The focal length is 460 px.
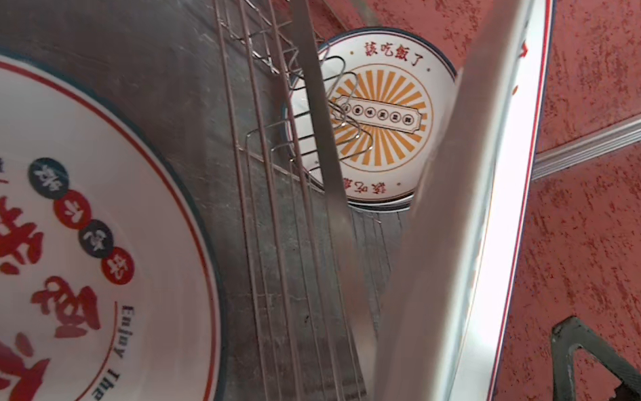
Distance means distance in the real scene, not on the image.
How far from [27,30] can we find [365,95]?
28.3 cm

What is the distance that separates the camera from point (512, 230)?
185mm

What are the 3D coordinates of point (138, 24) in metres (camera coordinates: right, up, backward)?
(-0.126, 0.117, -0.342)

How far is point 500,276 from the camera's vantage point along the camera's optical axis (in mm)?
183

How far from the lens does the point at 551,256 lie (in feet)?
2.70

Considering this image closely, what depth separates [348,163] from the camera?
1.444 feet

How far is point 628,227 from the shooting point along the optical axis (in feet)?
2.52

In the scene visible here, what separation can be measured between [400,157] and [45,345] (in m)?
0.32

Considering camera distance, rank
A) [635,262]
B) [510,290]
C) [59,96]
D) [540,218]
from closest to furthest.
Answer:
1. [510,290]
2. [59,96]
3. [635,262]
4. [540,218]

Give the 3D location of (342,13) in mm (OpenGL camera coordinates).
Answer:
(35, 237, -620)

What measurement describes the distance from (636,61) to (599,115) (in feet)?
0.41

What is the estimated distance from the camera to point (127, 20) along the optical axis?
13.11 inches

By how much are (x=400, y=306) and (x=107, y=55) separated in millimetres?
294

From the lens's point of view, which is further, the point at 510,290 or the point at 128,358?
the point at 128,358

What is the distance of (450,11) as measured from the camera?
0.62 m

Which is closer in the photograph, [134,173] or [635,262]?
[134,173]

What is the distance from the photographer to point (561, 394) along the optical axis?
0.770ft

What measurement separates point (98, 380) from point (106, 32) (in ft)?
0.67

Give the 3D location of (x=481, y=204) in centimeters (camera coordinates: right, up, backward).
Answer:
(2.4, -0.1, -6.6)

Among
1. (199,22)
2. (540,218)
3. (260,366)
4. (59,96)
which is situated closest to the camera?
(59,96)

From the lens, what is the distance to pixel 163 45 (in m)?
0.36

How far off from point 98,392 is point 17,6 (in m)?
0.19

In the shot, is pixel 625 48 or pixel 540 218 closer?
pixel 625 48
